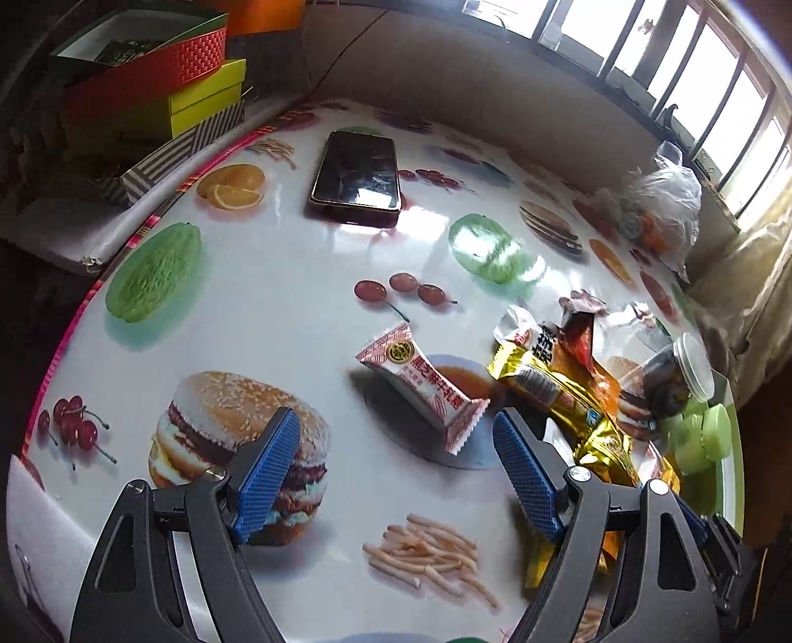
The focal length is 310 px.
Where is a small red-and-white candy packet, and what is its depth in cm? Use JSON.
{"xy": [424, 386], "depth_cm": 14.9}
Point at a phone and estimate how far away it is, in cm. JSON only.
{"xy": [358, 173], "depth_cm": 25.2}
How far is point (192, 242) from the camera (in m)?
0.181
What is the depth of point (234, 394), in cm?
14.0
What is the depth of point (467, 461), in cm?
15.1
